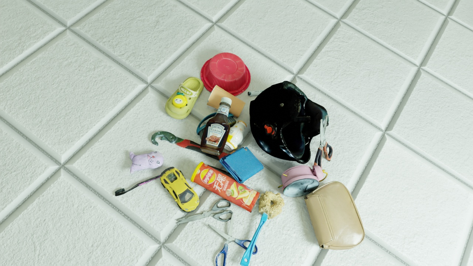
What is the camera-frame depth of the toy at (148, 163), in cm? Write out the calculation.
Opposite edges: (131, 162), (163, 161)
Actual size across the line of sight ≈ 10.1 cm
Size in the image = √((163 - 131)² + (162 - 161)²) = 32 px
Focal length ≈ 340 px
Distance = focal length × actual size / size in the image = 340 × 10.1 / 32 = 107.3 cm
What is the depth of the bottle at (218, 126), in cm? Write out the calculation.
Opposite edges: (228, 97), (208, 153)
Actual size across the line of sight ≈ 19.4 cm
Size in the image = √((228 - 208)² + (153 - 97)²) = 59 px
Distance = focal length × actual size / size in the image = 340 × 19.4 / 59 = 111.8 cm
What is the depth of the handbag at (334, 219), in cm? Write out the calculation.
Opposite edges: (323, 184), (345, 249)
Actual size across the line of sight ≈ 21.3 cm
Size in the image = √((345 - 323)² + (249 - 184)²) = 69 px
Distance = focal length × actual size / size in the image = 340 × 21.3 / 69 = 105.0 cm
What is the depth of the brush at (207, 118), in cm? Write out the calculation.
Opposite edges: (196, 129), (234, 116)
Actual size across the line of sight ≈ 13.7 cm
Size in the image = √((234 - 196)² + (129 - 116)²) = 40 px
Distance = focal length × actual size / size in the image = 340 × 13.7 / 40 = 116.5 cm
